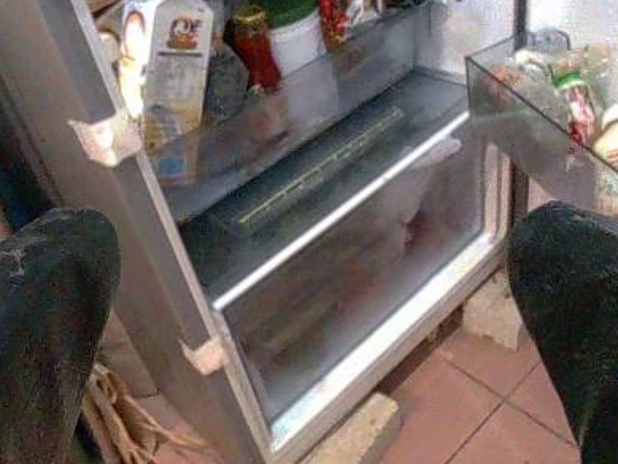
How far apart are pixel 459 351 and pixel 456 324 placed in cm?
5.1

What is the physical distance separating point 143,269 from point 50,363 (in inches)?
21.27

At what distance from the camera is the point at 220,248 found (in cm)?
72.7

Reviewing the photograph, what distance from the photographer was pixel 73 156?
551 millimetres

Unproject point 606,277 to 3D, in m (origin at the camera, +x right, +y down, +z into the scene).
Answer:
(0.035, 0.005, 0.078)

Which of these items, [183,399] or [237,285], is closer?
[237,285]

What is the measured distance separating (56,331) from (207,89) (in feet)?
2.119

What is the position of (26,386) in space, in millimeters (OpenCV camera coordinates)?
(-30, 16, 68)

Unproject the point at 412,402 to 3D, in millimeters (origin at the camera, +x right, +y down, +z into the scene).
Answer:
(151, 251, 981)

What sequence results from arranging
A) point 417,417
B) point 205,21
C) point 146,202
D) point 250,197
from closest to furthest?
point 146,202 → point 205,21 → point 250,197 → point 417,417

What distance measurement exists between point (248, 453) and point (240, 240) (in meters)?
0.272

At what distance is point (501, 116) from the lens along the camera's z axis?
0.725 meters

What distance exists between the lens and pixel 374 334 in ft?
3.051

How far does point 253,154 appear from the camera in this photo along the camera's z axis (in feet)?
2.555

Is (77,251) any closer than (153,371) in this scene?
Yes

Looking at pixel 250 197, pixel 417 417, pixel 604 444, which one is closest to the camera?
pixel 604 444

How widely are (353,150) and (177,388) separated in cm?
38.4

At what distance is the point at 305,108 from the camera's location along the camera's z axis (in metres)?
0.807

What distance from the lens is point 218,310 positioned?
662 mm

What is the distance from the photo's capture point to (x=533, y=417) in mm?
939

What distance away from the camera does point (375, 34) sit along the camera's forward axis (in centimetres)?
81.9

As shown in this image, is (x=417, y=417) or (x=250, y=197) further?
(x=417, y=417)

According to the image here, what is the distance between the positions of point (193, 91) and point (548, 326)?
0.628 meters
